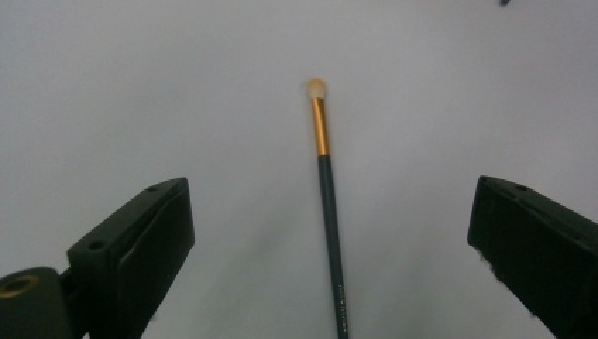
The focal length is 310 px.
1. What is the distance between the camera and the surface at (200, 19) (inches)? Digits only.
7.9
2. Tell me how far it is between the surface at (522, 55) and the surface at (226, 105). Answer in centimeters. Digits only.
19.2
